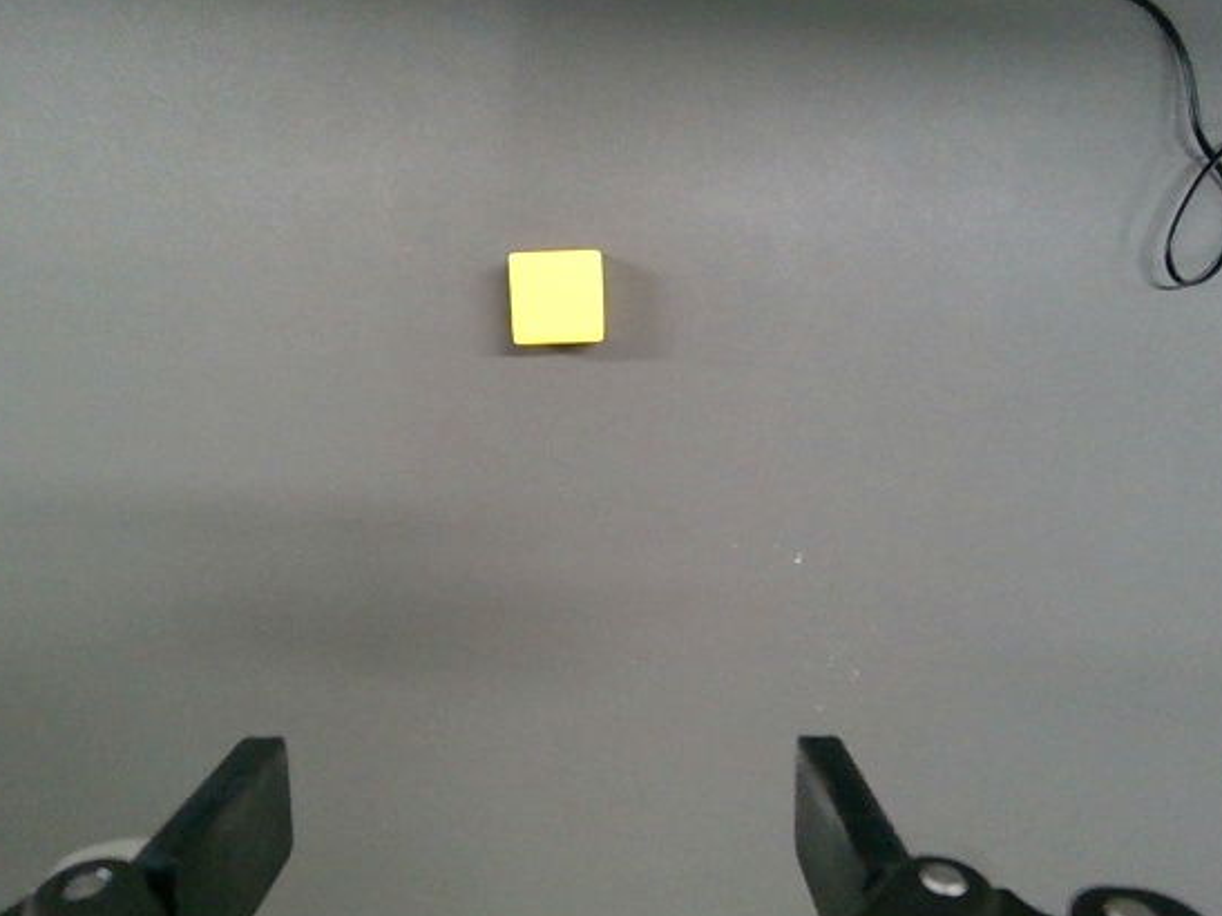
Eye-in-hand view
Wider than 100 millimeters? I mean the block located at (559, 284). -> No
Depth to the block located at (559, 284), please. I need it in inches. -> The depth is 18.6 inches.
